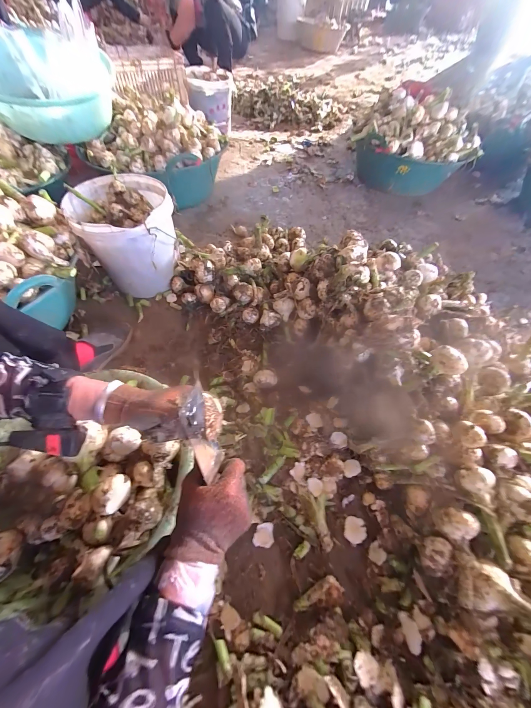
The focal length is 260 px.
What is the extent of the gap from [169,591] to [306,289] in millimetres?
596

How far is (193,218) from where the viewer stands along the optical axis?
1036mm

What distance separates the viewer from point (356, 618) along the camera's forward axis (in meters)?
0.403

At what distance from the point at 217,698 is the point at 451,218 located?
1528 mm

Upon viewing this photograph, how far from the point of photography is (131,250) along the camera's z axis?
642 mm

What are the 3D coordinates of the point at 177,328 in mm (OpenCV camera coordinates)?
(-244, -71, 713)

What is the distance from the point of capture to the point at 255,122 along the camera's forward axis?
5.127 feet

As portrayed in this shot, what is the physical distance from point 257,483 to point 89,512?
268 millimetres

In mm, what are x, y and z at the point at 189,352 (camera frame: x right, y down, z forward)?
(-199, -5, 675)

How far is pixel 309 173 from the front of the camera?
48.99 inches

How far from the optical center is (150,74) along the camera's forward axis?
3.998 feet

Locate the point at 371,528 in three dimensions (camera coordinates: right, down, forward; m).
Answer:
(0.193, 0.317, 0.468)

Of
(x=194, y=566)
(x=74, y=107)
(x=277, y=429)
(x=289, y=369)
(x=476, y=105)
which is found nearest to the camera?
(x=194, y=566)

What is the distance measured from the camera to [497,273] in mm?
876

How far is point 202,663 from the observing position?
386mm

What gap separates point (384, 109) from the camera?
3.512 ft

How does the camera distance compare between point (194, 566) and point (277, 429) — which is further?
point (277, 429)

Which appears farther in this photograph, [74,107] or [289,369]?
[74,107]

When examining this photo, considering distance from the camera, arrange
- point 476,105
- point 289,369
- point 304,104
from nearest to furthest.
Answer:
1. point 289,369
2. point 476,105
3. point 304,104

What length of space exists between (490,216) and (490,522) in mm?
1231

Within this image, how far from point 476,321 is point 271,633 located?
2.365 feet

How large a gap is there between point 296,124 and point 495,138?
1.028 meters
